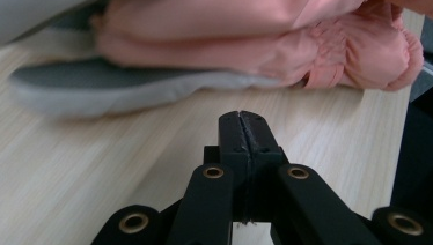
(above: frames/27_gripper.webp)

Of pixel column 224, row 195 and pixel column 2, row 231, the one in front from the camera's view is pixel column 224, row 195.
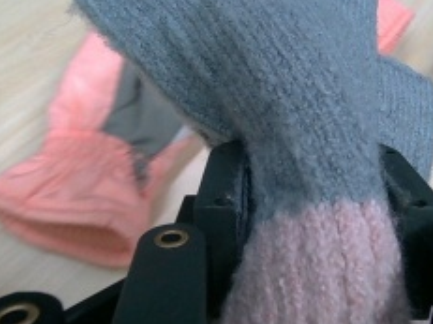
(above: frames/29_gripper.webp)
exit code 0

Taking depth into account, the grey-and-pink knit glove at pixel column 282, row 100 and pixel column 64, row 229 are 8.9 inches apart.
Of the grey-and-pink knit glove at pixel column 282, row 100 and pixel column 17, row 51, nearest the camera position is the grey-and-pink knit glove at pixel column 282, row 100.
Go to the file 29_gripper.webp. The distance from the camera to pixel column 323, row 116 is 3.2 inches.
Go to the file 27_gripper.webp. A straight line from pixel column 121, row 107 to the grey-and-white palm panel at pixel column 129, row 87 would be 0.5 inches long.
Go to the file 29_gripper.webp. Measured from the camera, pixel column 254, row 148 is 3.6 inches away.
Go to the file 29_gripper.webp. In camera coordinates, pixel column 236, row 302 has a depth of 2.9 inches.
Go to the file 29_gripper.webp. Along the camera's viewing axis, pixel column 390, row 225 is 2.9 inches out.
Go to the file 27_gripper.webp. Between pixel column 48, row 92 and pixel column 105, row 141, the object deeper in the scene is pixel column 105, row 141.
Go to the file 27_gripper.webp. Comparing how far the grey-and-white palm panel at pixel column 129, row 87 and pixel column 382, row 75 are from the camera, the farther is pixel column 382, row 75.
